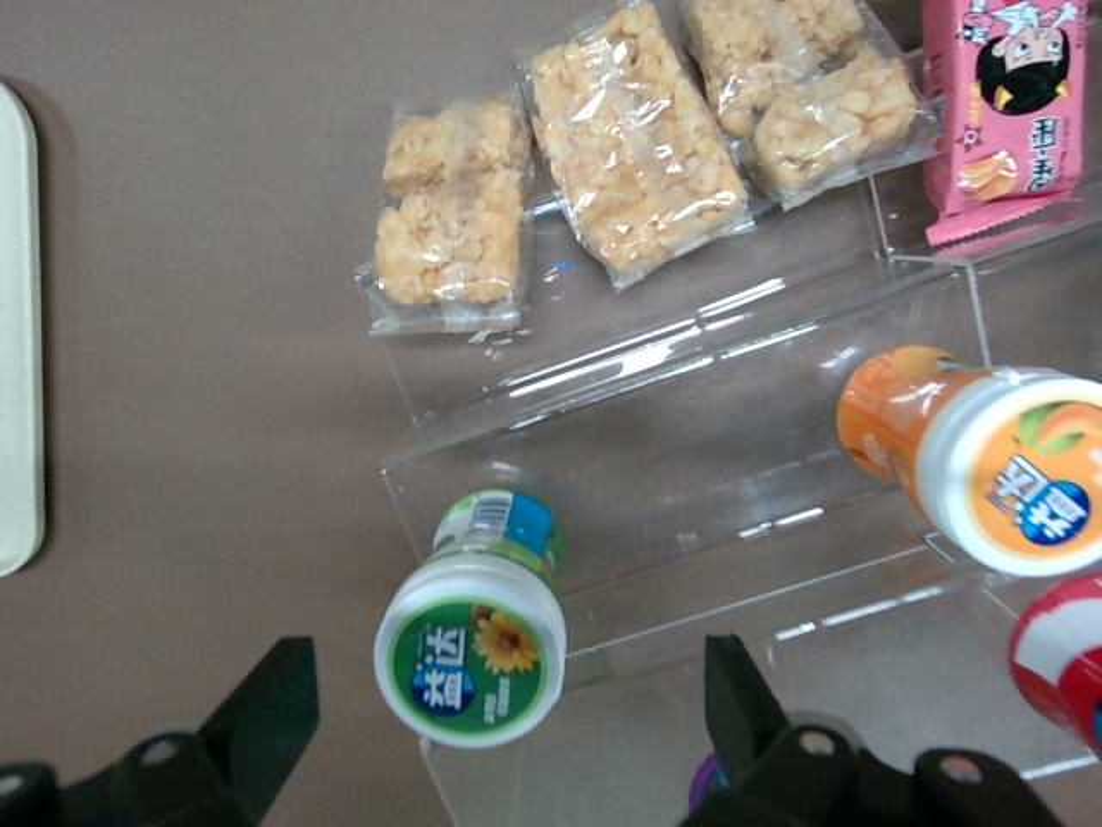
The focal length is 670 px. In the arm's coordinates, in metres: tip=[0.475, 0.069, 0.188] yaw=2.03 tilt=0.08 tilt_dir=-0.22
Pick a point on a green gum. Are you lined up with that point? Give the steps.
Green gum: pixel (470, 640)
Spot straight below the gripper: (530, 579)
Offset right in the picture ≈ -0.016 m
Offset up in the picture ≈ -0.014 m
Picture right, in the arm's axes = (cos(yaw), sin(yaw)) = (cos(2.03), sin(2.03)) = (-0.443, 0.896)
Picture up, in the arm's axes = (-sin(yaw), cos(yaw)) = (-0.896, -0.443)
Move = offset right × picture right + offset up × picture up = -0.016 × (-0.443, 0.896) + (-0.014) × (-0.896, -0.443) = (0.020, -0.008) m
Target = tip + move = (0.475, 0.069) + (0.020, -0.008) = (0.495, 0.061) m
Distance to move = √(0.020² + (-0.008)²) = 0.022 m
Lined up (within 0.02 m)? 0.022 ≥ 0.02, so no
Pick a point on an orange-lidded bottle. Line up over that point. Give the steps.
Orange-lidded bottle: pixel (980, 455)
Spot straight below the gripper: (530, 579)
Offset right in the picture ≈ 0.119 m
Offset up in the picture ≈ 0.037 m
Picture right, in the arm's axes = (cos(yaw), sin(yaw)) = (cos(2.03), sin(2.03)) = (-0.443, 0.896)
Picture up, in the arm's axes = (-sin(yaw), cos(yaw)) = (-0.896, -0.443)
Move = offset right × picture right + offset up × picture up = 0.119 × (-0.443, 0.896) + 0.037 × (-0.896, -0.443) = (-0.086, 0.090) m
Target = tip + move = (0.475, 0.069) + (-0.086, 0.090) = (0.389, 0.159) m
Distance to move = √((-0.086)² + 0.090²) = 0.124 m
Lined up to begin with (within 0.02 m)? 0.124 ≥ 0.02, so no
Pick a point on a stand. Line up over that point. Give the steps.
Stand: pixel (722, 500)
Spot straight below the gripper: (530, 579)
Offset right in the picture ≈ 0.085 m
Offset up in the picture ≈ -0.031 m, after correcting for the viewing angle (in raw pixels, the point is above the landing spot)
Picture right, in the arm's axes = (cos(yaw), sin(yaw)) = (cos(2.03), sin(2.03)) = (-0.443, 0.896)
Picture up, in the arm's axes = (-sin(yaw), cos(yaw)) = (-0.896, -0.443)
Move = offset right × picture right + offset up × picture up = 0.085 × (-0.443, 0.896) + (-0.031) × (-0.896, -0.443) = (-0.010, 0.090) m
Target = tip + move = (0.475, 0.069) + (-0.010, 0.090) = (0.465, 0.159) m
Distance to move = √((-0.010)² + 0.090²) = 0.091 m
Lined up to begin with (within 0.02 m)? 0.091 ≥ 0.02, so no
